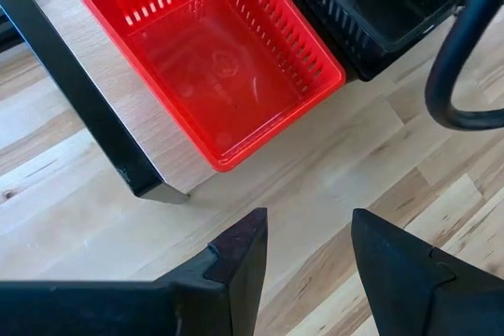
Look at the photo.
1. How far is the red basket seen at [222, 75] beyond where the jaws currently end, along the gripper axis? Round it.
About 19 centimetres
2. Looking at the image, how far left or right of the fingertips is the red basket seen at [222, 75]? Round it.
7 centimetres to the left
